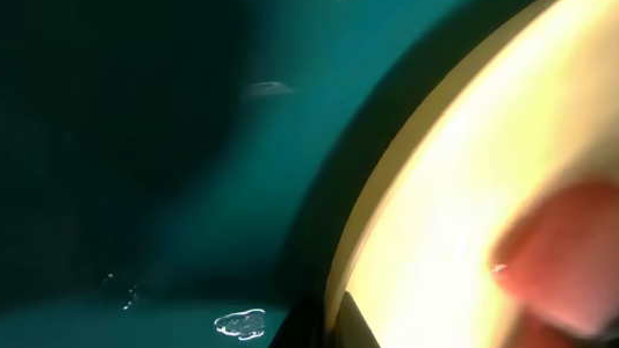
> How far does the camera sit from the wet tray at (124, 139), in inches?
About 2.9 inches from the camera.
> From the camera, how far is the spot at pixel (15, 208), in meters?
Estimated at 0.073 meters.
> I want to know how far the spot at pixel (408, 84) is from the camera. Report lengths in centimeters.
8.5 centimeters.
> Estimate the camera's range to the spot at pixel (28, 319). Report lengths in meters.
The camera is 0.082 meters from the spot at pixel (28, 319).
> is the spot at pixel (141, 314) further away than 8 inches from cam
no
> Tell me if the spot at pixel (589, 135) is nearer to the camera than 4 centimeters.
no
